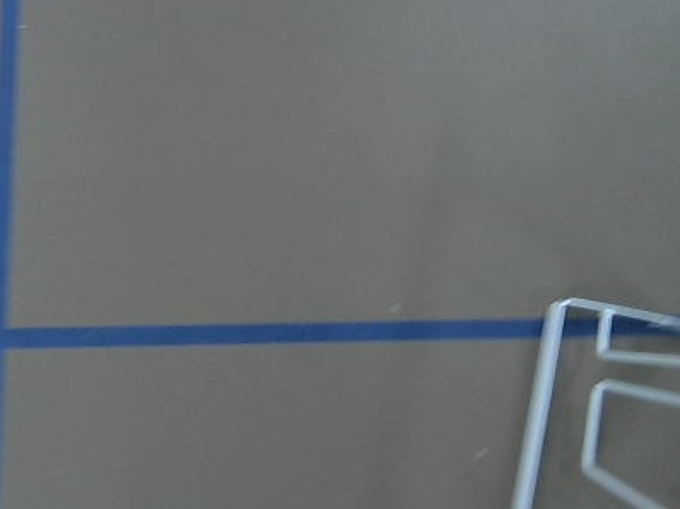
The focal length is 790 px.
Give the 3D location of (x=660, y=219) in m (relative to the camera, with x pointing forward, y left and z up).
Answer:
(0.441, -0.173, 0.019)

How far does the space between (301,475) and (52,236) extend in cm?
17.7

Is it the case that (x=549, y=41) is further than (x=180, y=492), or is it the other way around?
(x=549, y=41)

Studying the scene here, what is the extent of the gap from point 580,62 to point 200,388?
270 mm

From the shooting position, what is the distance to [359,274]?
41.8 cm

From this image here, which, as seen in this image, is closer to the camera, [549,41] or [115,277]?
[115,277]

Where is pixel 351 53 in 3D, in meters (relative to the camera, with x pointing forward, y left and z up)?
(0.426, -0.006, 0.108)

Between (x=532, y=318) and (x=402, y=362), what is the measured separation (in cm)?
7.3

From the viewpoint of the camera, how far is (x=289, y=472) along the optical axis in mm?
407

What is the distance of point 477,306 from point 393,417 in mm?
73

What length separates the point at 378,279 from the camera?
1.376ft

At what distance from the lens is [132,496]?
0.40 m

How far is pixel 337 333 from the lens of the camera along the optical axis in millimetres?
415

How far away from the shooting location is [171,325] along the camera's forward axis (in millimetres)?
404

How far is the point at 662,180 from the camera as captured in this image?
443mm

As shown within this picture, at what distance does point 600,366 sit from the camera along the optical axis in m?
0.43

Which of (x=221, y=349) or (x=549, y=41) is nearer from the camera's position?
(x=221, y=349)

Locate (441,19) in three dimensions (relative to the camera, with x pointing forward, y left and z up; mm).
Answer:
(434, -55, 128)

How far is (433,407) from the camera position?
41.8 centimetres

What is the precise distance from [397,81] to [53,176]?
0.19m

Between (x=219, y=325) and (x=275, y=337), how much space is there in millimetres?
30
